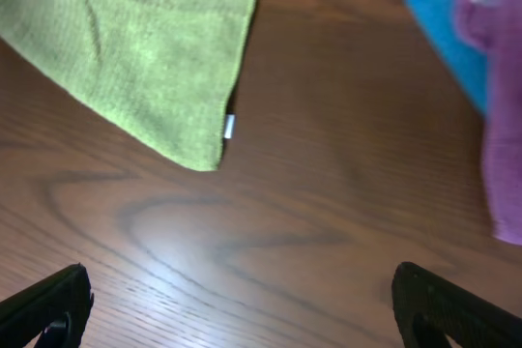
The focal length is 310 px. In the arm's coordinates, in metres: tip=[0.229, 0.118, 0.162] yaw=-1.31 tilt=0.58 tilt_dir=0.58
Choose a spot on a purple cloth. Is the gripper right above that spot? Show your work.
Purple cloth: at (503, 24)
Spot straight below the gripper: (278, 237)
Gap right in the image ≈ 0.161 m
Gap up in the image ≈ 0.152 m
Image right, in the arm's axes = (cos(yaw), sin(yaw)) = (cos(-1.31), sin(-1.31)) = (0.258, -0.966)
Image up, in the arm's axes = (-sin(yaw), cos(yaw)) = (0.966, 0.258)
Move = gap right · image right + gap up · image up = 0.161 · (0.258, -0.966) + 0.152 · (0.966, 0.258) = (0.188, -0.116) m
Target = tip + move = (0.229, 0.118) + (0.188, -0.116) = (0.417, 0.002) m
Length of the move = √(0.188² + (-0.116)²) = 0.221 m
Lined up (within 0.02 m)? 0.221 ≥ 0.02, so no
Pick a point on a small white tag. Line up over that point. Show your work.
Small white tag: at (230, 125)
Spot straight below the gripper: (278, 237)
Gap right in the image ≈ -0.041 m
Gap up in the image ≈ 0.098 m
Image right, in the arm's axes = (cos(yaw), sin(yaw)) = (cos(-1.31), sin(-1.31)) = (0.258, -0.966)
Image up, in the arm's axes = (-sin(yaw), cos(yaw)) = (0.966, 0.258)
Move = gap right · image right + gap up · image up = -0.041 · (0.258, -0.966) + 0.098 · (0.966, 0.258) = (0.084, 0.065) m
Target = tip + move = (0.229, 0.118) + (0.084, 0.065) = (0.313, 0.183) m
Length of the move = √(0.084² + 0.065²) = 0.106 m
Lined up before moving (within 0.02 m)? 0.106 ≥ 0.02, so no
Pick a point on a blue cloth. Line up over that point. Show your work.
Blue cloth: at (466, 61)
Spot straight below the gripper: (278, 237)
Gap right in the image ≈ 0.146 m
Gap up in the image ≈ 0.137 m
Image right, in the arm's axes = (cos(yaw), sin(yaw)) = (cos(-1.31), sin(-1.31)) = (0.258, -0.966)
Image up, in the arm's axes = (-sin(yaw), cos(yaw)) = (0.966, 0.258)
Move = gap right · image right + gap up · image up = 0.146 · (0.258, -0.966) + 0.137 · (0.966, 0.258) = (0.170, -0.106) m
Target = tip + move = (0.229, 0.118) + (0.170, -0.106) = (0.399, 0.012) m
Length of the move = √(0.170² + (-0.106)²) = 0.200 m
Lined up before moving (within 0.02 m)? 0.200 ≥ 0.02, so no
